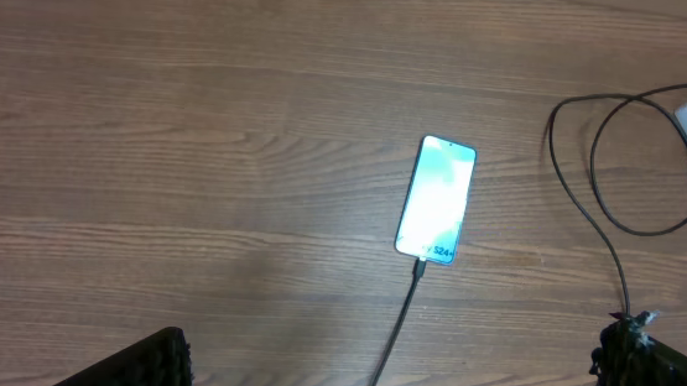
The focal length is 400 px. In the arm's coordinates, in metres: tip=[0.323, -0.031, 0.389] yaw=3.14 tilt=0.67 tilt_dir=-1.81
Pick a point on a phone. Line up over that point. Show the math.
Phone: at (427, 236)
Where the gripper would land: (322, 297)
Gap right in the image ≈ 0.127 m
Gap up in the image ≈ 0.075 m
Image right, in the arm's axes = (cos(yaw), sin(yaw)) = (cos(3.14), sin(3.14)) = (-1.000, 0.002)
Image up, in the arm's axes = (-sin(yaw), cos(yaw)) = (-0.002, -1.000)
Move = gap right * image right + gap up * image up = 0.127 * (-1.000, 0.002) + 0.075 * (-0.002, -1.000) = (-0.127, -0.075) m
Goal = tip + move = (0.323, -0.031) + (-0.127, -0.075) = (0.196, -0.106) m
Distance to move = sqrt((-0.127)^2 + (-0.075)^2) = 0.147 m
Lined up before the move (within 0.02 m)? 0.147 >= 0.02, so no
